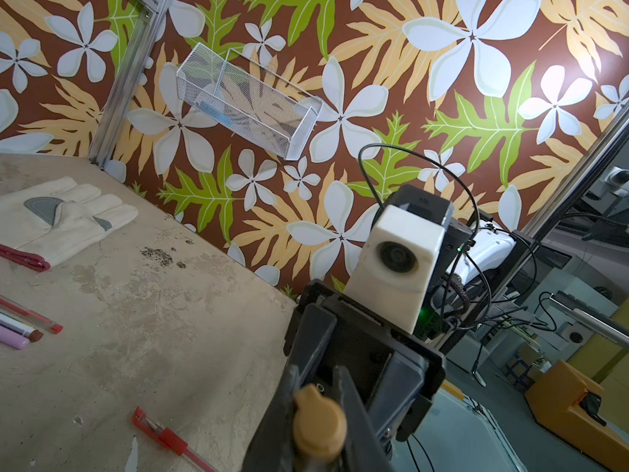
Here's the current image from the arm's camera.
less depth (the point at column 92, row 424 vs the point at column 250, row 321) ... the point at column 92, row 424
less depth (the point at column 32, row 54 vs the point at column 222, row 74) ... the point at column 32, row 54
less depth (the point at column 0, row 393 vs the point at column 28, row 92) ... the point at column 0, row 393
lens-to-point at column 316, row 314 distance ... 16 cm
the point at column 250, row 321 / the point at column 0, row 393 distance ... 32 cm
